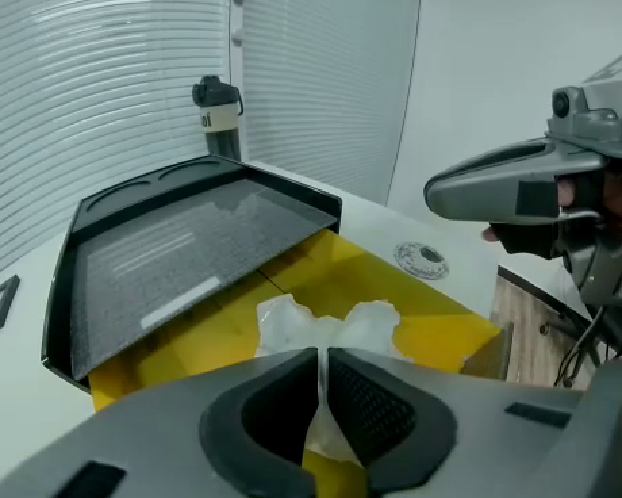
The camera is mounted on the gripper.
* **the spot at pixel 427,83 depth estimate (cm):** 85.7
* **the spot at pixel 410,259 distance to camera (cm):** 21.5
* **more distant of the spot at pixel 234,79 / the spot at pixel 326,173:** spot at pixel 326,173
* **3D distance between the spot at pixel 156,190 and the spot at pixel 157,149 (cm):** 29.7
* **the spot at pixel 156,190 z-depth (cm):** 18.3
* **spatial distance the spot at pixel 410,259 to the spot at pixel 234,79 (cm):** 53.4
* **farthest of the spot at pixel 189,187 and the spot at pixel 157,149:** spot at pixel 157,149
